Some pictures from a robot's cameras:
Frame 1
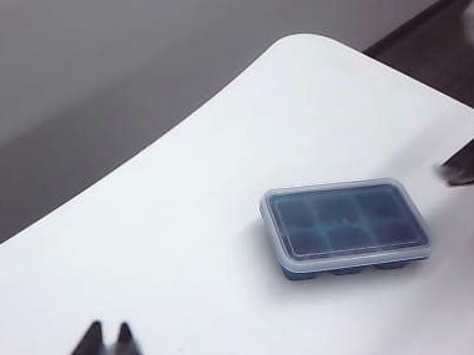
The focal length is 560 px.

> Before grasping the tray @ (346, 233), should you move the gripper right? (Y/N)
Y
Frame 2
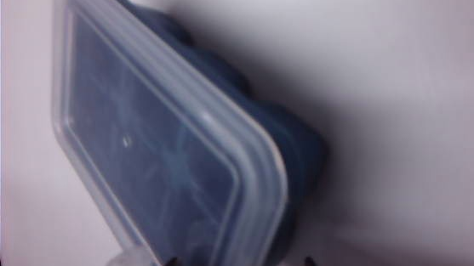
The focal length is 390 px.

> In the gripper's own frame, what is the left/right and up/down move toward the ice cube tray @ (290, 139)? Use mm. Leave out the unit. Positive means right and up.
(+12, +25)
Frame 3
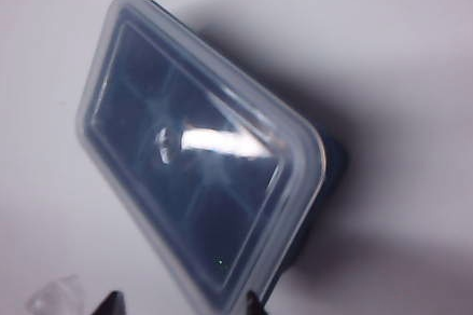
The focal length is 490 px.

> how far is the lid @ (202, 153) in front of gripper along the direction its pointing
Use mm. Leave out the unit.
71
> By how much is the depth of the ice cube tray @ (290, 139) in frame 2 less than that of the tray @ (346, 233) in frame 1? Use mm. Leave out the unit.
310
